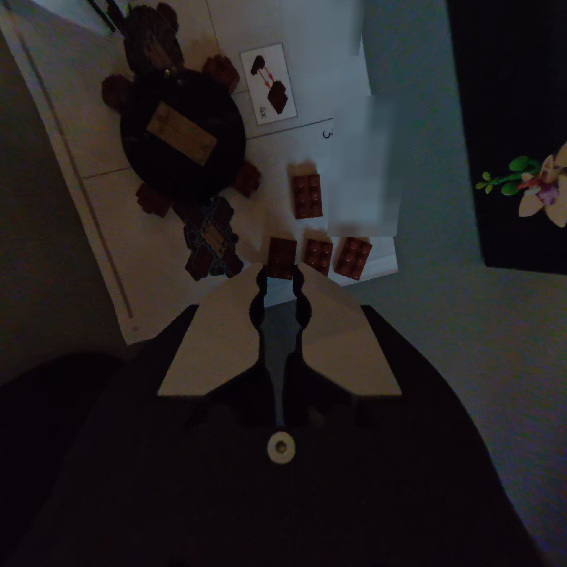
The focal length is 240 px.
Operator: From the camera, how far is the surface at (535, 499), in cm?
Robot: 19.5 cm, roughly.
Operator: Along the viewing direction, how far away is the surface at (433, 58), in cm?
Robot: It's about 13.5 cm away.
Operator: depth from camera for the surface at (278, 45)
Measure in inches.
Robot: About 5.0 in from the camera.
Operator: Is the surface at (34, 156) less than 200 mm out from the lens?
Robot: yes
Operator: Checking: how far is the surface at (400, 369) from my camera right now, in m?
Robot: The camera is 0.070 m from the surface at (400, 369).
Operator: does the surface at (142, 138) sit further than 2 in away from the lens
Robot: yes
